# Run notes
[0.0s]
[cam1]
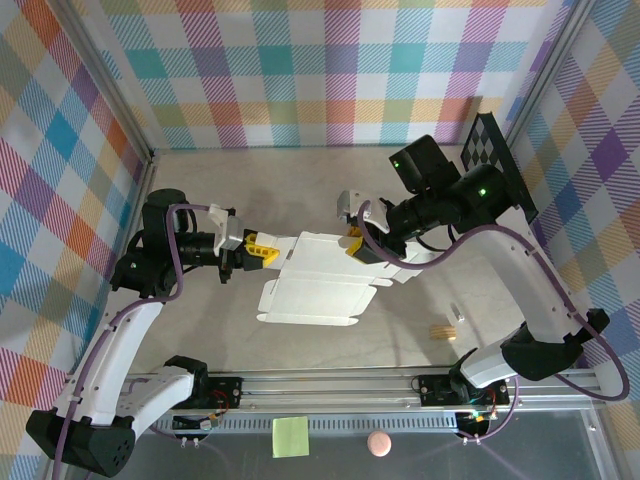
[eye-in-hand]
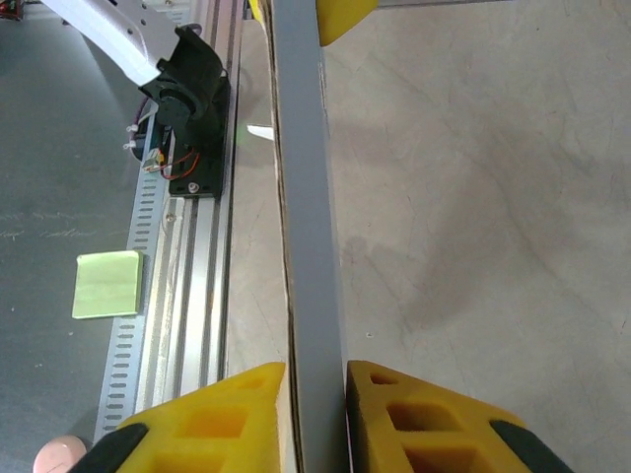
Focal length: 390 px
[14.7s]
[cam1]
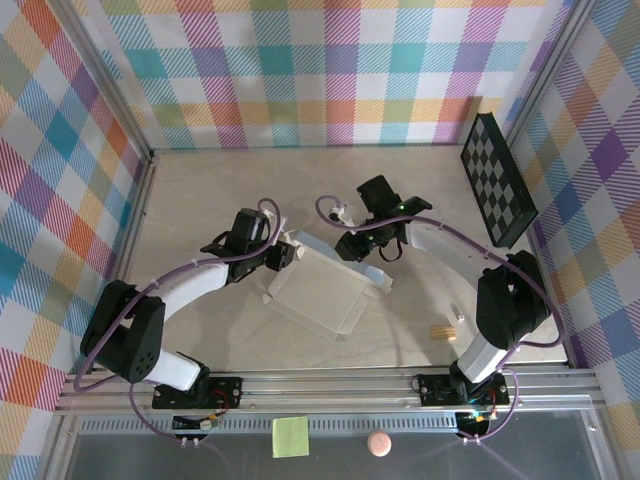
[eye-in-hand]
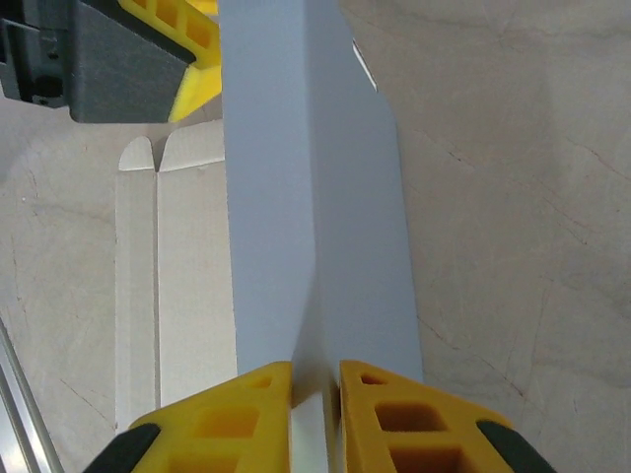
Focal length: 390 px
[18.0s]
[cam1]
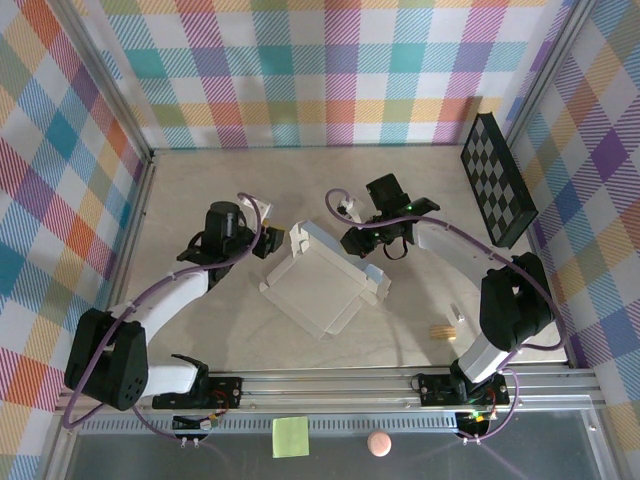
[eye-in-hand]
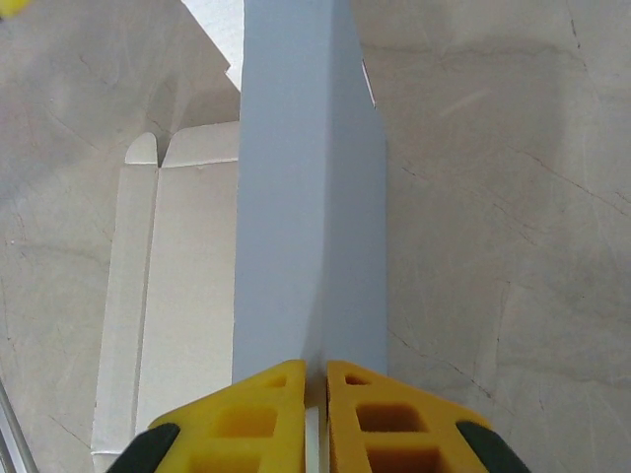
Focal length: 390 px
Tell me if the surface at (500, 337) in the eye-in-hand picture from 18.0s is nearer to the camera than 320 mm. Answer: Yep.
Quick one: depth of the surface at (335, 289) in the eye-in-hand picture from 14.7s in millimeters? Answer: 100
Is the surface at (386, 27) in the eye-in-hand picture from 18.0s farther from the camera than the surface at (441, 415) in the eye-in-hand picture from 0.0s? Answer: Yep.
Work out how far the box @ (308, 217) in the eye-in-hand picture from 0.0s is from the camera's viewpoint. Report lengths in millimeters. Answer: 81
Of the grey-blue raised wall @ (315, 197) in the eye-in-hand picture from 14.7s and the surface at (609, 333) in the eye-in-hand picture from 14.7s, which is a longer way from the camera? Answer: surface at (609, 333) in the eye-in-hand picture from 14.7s
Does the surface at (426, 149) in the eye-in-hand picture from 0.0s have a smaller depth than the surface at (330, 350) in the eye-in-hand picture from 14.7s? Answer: Nope.
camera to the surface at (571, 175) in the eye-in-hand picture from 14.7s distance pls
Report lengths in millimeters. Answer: 194
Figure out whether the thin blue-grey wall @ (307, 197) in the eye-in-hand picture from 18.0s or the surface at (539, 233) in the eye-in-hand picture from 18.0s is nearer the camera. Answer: thin blue-grey wall @ (307, 197) in the eye-in-hand picture from 18.0s
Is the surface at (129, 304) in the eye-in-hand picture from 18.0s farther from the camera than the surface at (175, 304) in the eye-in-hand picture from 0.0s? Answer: Nope.
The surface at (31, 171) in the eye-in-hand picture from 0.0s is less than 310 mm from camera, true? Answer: Nope.
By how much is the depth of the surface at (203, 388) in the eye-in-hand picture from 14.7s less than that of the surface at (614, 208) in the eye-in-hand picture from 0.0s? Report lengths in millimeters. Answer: 241
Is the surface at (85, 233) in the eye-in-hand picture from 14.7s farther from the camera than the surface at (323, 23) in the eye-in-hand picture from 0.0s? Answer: Yep.
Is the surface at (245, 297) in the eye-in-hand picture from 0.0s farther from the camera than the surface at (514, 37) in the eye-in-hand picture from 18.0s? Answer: Yep.
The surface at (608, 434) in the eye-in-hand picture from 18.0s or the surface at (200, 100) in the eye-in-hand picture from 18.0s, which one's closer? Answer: surface at (608, 434) in the eye-in-hand picture from 18.0s
